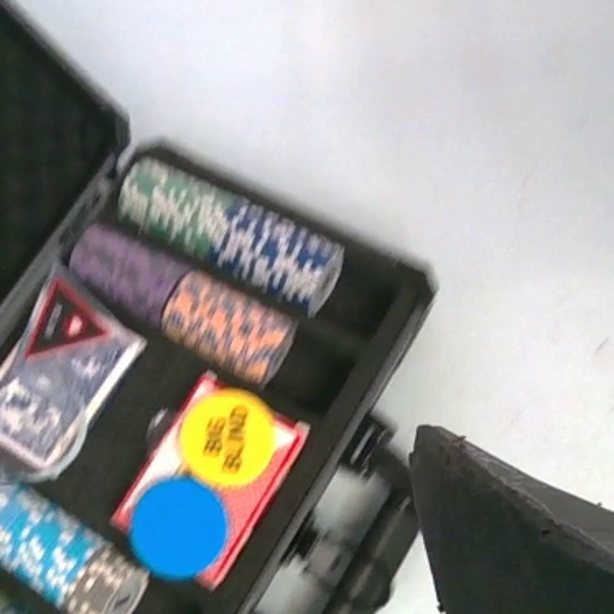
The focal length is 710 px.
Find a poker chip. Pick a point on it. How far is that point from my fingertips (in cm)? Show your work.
Where the fingertips would meet: pixel (204, 444), depth ≈ 14.9 cm
Poker chip: pixel (50, 550), depth ≈ 36.1 cm
Ahead = object depth - fingertip depth = 36.1 - 14.9 = 21.2 cm
Right of the fingertips ≈ -8.1 cm
Down from the fingertips ≈ 8.0 cm
Straight-line distance = √(ahead² + right² + down²) = √(21.2² + (-8.1)² + 8.0²) = 24.1 cm
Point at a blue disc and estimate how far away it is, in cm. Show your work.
Pixel: (180, 514)
Opposite edges: (142, 564), (213, 493)
Span in pixels = √((213 - 142)² + (564 - 493)²) = 100 px
Real span ≈ 5.0 cm
Depth = focal length · real span / span in pixels = 710 · 5.0 / 100 = 35.5 cm
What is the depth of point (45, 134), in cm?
44.2
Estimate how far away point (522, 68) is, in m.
0.50
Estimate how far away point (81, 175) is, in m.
0.46
